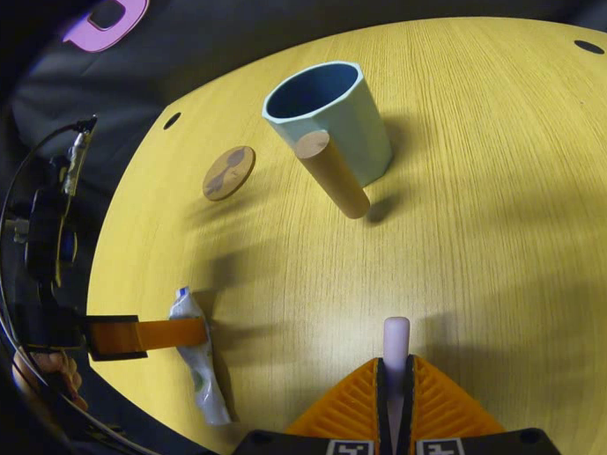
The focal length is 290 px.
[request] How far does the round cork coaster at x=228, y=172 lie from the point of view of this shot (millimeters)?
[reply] 343 millimeters
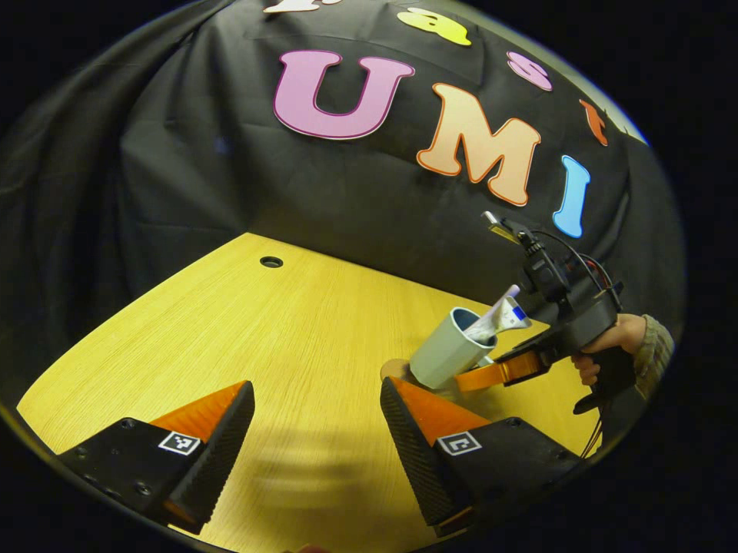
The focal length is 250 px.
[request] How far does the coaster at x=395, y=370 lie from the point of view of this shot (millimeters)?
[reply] 346 millimeters
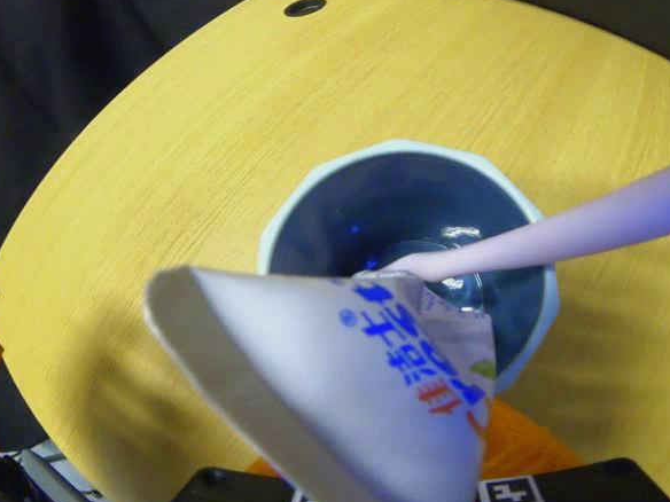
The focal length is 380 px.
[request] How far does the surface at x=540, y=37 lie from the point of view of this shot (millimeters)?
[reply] 261 millimeters
